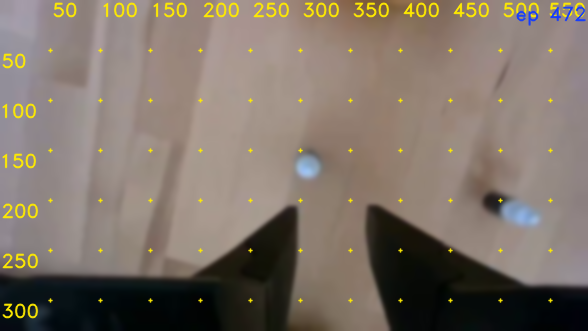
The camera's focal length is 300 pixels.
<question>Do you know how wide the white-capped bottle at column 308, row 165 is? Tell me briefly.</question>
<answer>0.8 inches wide.</answer>
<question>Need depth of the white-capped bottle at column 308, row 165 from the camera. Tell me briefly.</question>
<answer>Its depth is about 9.5 inches.</answer>
